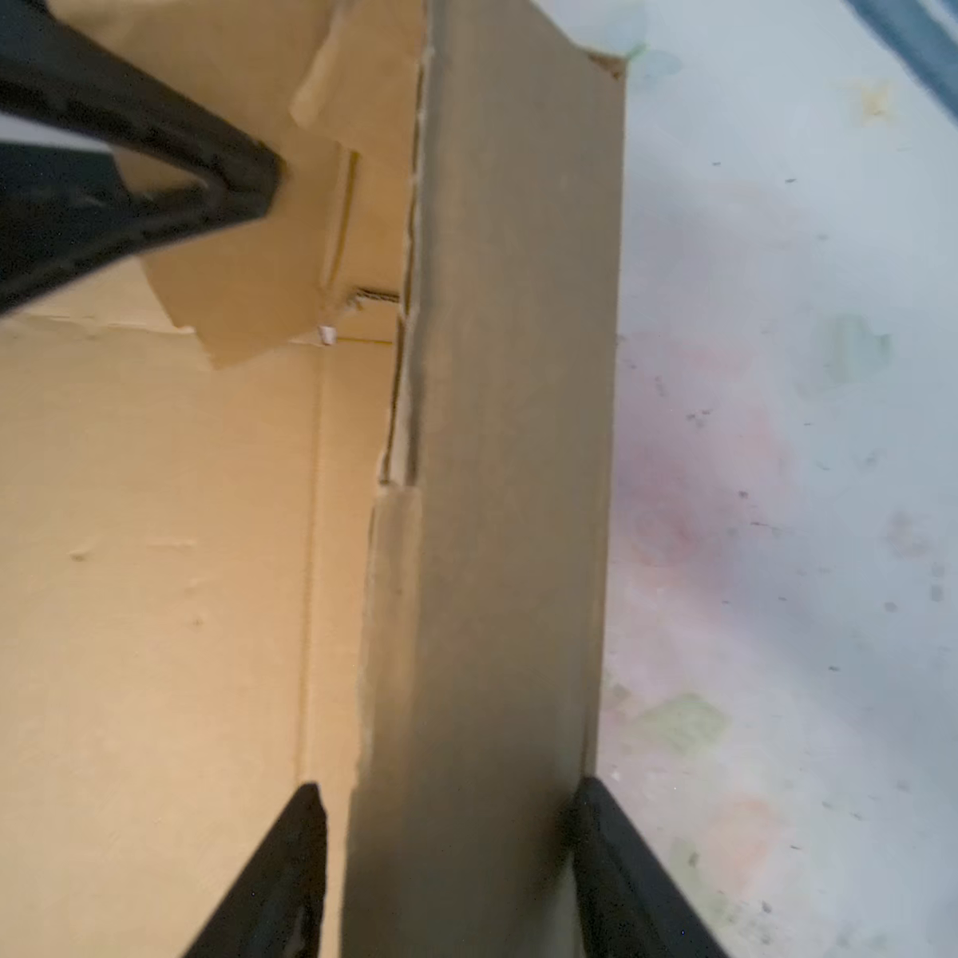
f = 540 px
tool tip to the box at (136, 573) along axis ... 12.8 centimeters.
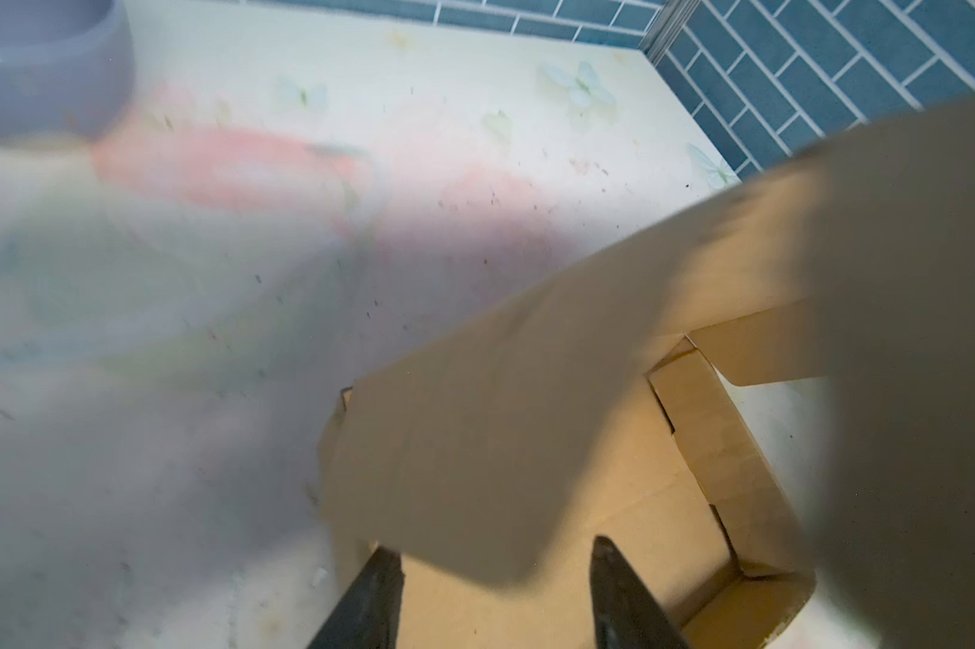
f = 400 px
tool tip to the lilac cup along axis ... 17.0 centimeters.
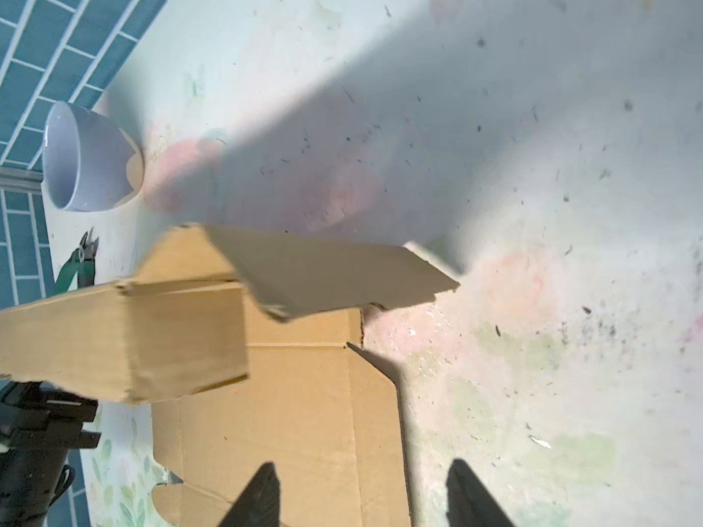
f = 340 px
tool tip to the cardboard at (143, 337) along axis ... 5.6 centimeters.
